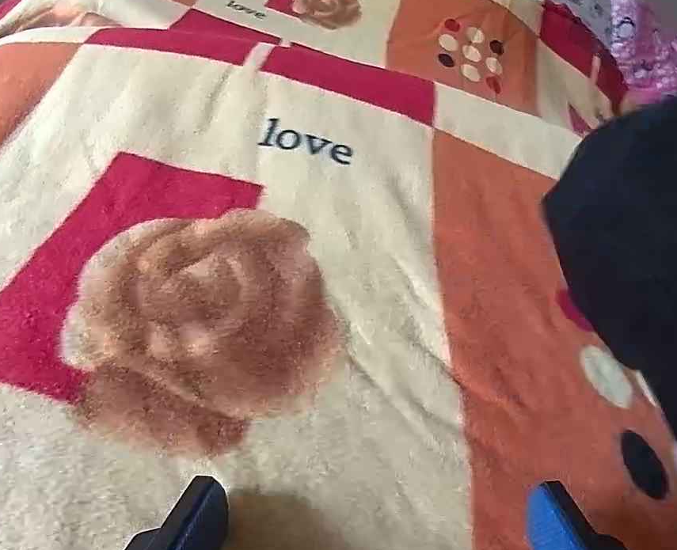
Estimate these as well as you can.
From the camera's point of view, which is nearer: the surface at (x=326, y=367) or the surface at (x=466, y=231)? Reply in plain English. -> The surface at (x=326, y=367) is closest.
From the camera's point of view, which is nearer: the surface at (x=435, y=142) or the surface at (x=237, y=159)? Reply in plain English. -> The surface at (x=237, y=159) is closest.
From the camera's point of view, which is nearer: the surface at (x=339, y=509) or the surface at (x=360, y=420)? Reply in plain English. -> The surface at (x=339, y=509) is closest.
